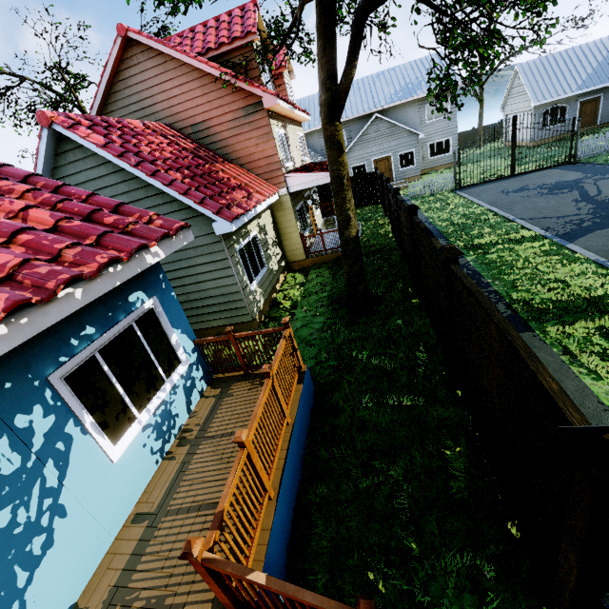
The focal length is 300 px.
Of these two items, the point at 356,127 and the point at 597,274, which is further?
the point at 356,127

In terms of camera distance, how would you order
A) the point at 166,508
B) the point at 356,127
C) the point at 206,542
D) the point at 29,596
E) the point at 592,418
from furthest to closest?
the point at 356,127 → the point at 592,418 → the point at 166,508 → the point at 29,596 → the point at 206,542

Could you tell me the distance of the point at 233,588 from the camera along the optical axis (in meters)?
2.45

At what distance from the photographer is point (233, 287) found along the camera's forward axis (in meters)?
8.70

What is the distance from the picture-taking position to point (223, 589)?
2.46m

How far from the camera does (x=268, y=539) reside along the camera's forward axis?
326cm

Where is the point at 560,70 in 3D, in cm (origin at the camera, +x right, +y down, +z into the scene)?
(2128, -1938, 2527)

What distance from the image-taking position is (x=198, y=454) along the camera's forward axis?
4539mm

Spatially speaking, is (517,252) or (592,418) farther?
(517,252)

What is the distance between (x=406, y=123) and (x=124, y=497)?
31861 millimetres

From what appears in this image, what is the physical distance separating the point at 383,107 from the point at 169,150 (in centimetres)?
2381

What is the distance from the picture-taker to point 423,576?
3.26m

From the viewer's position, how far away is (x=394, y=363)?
633 centimetres

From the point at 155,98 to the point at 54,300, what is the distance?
1169 cm

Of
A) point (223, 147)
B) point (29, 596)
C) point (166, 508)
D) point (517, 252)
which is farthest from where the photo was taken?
point (223, 147)

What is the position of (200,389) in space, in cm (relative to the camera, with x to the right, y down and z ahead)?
(-198, 162, 579)

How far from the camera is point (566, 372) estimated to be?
5227mm

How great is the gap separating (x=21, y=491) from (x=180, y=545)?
1.69m

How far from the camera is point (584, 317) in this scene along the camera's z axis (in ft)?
20.7

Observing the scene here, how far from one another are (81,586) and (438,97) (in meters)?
11.3

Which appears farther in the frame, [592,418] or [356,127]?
[356,127]

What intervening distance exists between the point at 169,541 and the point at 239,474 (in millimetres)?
1452

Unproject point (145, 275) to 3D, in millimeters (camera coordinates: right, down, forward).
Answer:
(-2554, -465, 4879)
